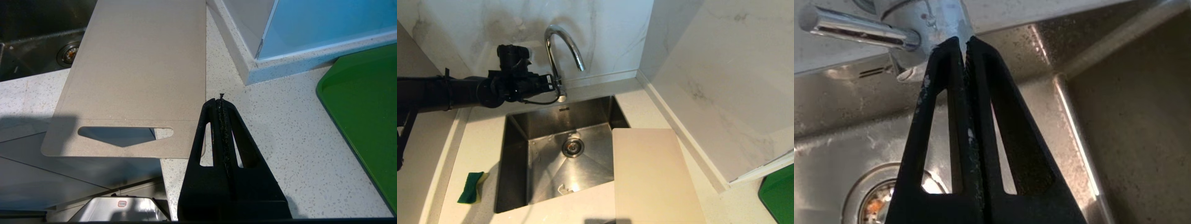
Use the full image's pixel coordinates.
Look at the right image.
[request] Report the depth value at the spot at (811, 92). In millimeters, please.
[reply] That's 309 millimeters.
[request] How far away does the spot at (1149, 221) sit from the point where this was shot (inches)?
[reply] Roughly 18.7 inches from the viewpoint.
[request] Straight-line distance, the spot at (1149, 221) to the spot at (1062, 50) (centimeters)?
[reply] Just about 19.1 centimeters.
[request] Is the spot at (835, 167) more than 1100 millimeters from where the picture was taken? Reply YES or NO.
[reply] NO
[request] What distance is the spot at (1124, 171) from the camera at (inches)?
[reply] Estimated at 19.0 inches.
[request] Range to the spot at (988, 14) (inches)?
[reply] Roughly 12.2 inches.
